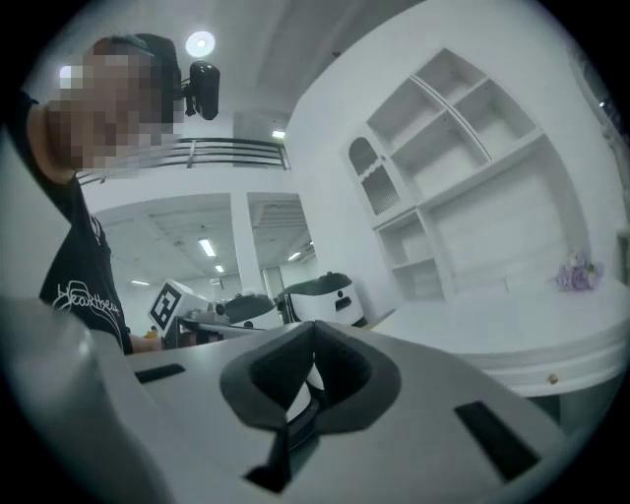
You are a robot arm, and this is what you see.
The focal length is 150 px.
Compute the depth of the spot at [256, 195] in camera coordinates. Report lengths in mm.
around 1922mm
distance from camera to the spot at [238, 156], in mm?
around 2114mm
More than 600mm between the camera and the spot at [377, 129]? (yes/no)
yes
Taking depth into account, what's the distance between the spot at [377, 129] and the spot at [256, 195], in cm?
around 167.4cm
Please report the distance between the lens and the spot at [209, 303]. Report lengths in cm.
around 19.2cm
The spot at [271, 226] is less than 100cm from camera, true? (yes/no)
no
